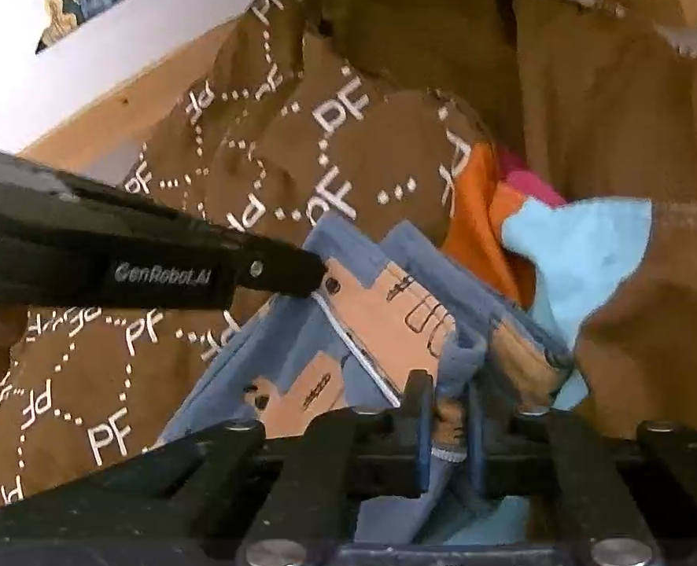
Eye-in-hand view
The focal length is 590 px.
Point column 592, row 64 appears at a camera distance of 22.4 centimeters.
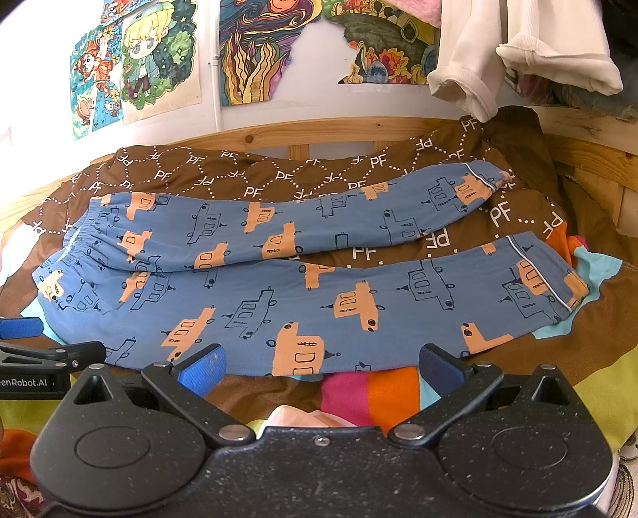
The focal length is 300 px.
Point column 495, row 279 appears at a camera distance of 27.3 centimeters.
